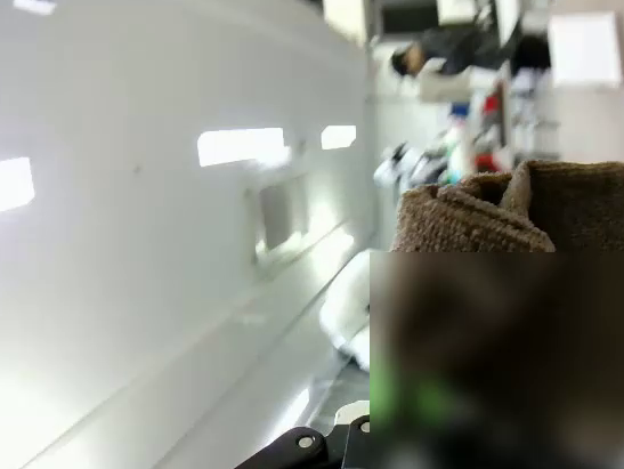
From where the picture was taken, the surface at x=236, y=182 is about 2.80 m away.
Out of the surface at x=146, y=321 and the surface at x=211, y=406, the one further from the camera is the surface at x=211, y=406.
The Euclidean distance from the surface at x=211, y=406 to the surface at x=0, y=405 measures 1.44 m.
